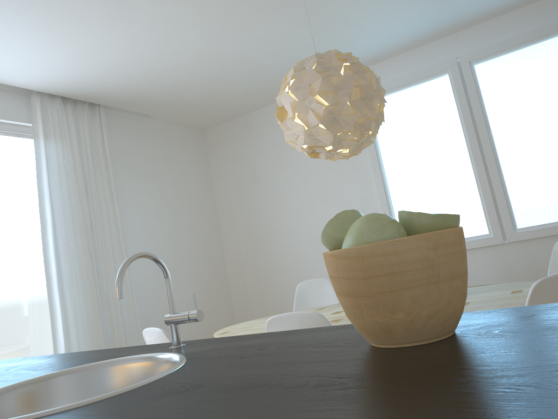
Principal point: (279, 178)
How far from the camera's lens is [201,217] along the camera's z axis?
515 centimetres

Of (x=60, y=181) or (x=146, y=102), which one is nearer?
(x=60, y=181)

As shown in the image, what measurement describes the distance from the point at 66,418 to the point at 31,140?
144 inches

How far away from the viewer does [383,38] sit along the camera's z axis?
396 centimetres

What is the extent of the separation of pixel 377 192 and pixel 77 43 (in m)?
2.73

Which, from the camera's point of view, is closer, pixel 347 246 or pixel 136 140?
pixel 347 246

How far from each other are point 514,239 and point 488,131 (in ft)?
2.92

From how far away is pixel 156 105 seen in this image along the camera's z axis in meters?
4.48

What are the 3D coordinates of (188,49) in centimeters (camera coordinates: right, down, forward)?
(-66, -94, 352)

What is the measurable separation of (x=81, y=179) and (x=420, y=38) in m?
3.05

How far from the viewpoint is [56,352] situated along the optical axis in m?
3.40

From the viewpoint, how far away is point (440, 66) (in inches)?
163

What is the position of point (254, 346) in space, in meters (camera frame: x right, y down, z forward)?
(-0.04, 0.30, 0.87)

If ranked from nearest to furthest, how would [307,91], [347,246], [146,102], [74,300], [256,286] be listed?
[347,246] → [307,91] → [74,300] → [146,102] → [256,286]

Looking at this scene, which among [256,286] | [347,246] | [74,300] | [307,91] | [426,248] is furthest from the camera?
[256,286]

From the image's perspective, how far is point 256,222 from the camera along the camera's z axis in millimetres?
5111

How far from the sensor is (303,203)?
4828mm

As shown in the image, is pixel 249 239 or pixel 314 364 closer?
pixel 314 364

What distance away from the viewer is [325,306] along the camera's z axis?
3314mm

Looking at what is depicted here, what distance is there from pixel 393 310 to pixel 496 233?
3.61 meters

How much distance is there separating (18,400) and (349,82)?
204 centimetres

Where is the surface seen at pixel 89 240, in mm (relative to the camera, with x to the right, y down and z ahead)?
(-1492, 485, 3790)

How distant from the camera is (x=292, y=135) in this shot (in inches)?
106
